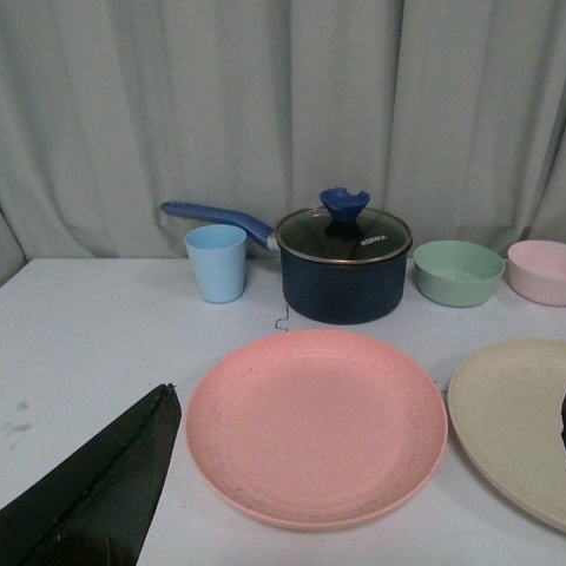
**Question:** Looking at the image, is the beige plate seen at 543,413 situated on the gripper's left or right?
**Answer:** Right, that's it.

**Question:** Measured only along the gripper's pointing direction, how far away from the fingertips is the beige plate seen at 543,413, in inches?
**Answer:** Still 9.6 inches.

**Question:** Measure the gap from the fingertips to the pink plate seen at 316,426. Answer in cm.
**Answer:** 34.9 centimetres, roughly.

